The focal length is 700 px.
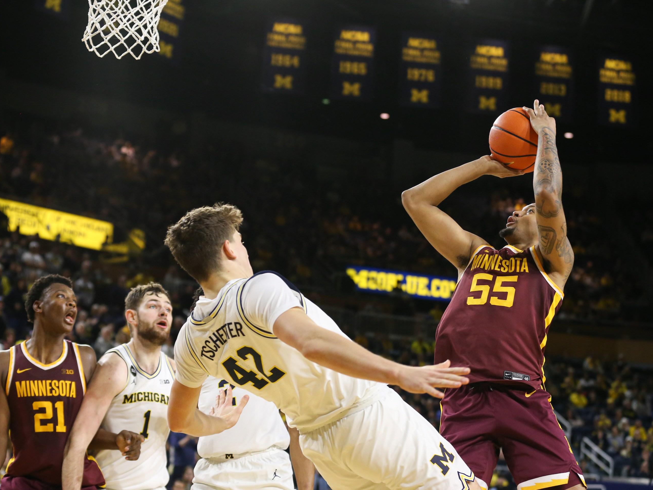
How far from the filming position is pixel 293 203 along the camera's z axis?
72.0ft

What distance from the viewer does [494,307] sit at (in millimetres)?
3782

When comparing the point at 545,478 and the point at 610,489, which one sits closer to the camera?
the point at 545,478

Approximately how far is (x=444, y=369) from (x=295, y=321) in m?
0.55

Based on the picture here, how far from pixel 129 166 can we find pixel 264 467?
666 inches

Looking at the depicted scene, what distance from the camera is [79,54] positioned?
19496mm

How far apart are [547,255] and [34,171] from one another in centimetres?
1607

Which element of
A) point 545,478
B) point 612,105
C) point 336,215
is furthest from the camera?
point 336,215

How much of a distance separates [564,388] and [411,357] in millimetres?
3812

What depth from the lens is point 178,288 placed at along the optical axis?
16146 mm

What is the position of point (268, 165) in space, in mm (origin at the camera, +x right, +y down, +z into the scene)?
(-1880, -2605, 22885)

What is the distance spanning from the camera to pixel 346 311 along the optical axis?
17627mm

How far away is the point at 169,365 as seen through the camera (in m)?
4.89

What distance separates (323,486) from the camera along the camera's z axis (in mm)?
9680

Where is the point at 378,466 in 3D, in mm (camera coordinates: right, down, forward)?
(196, 841, 2661)

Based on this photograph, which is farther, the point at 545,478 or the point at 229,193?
the point at 229,193

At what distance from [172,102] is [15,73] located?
4.59m

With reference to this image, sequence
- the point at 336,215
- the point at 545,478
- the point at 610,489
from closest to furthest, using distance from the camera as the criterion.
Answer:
1. the point at 545,478
2. the point at 610,489
3. the point at 336,215

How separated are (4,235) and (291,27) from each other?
8.71 m

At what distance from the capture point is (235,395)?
14.8 feet

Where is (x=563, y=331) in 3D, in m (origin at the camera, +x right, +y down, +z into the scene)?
(6.67, 2.45, 19.74)

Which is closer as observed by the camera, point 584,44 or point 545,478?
point 545,478

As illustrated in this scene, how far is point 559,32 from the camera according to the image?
20.3 m
